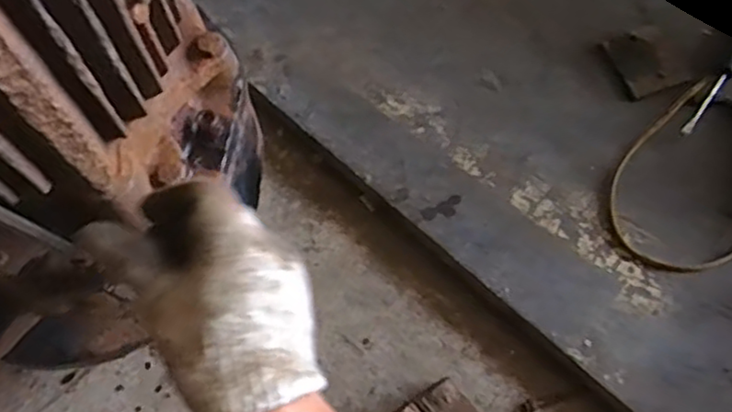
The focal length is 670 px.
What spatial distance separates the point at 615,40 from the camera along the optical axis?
713 millimetres

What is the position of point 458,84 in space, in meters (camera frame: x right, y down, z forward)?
(0.097, -0.128, 0.703)

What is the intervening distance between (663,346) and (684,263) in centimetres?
8.2

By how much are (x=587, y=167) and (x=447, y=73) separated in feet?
0.57

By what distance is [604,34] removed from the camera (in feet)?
2.35

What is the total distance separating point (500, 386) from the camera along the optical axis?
60.3 cm

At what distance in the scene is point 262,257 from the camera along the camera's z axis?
32.4 centimetres

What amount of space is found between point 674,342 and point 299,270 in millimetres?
392

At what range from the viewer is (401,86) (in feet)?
2.33

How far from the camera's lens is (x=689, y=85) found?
0.68 m

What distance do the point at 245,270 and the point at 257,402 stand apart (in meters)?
0.06

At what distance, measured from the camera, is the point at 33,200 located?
37.3cm

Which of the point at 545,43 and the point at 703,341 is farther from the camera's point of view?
the point at 545,43

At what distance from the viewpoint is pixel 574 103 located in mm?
688

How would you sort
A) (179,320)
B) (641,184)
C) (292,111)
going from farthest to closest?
(292,111)
(641,184)
(179,320)

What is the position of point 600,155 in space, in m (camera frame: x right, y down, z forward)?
(0.231, -0.049, 0.659)

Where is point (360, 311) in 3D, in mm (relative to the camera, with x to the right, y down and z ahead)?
(-5, 100, 638)

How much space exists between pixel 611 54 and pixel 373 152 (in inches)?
10.75

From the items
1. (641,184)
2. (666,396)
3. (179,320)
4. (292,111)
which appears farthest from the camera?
(292,111)

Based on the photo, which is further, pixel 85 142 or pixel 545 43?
pixel 545 43

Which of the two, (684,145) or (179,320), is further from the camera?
(684,145)

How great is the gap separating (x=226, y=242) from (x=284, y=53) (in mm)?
451

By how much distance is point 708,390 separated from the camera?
564 millimetres
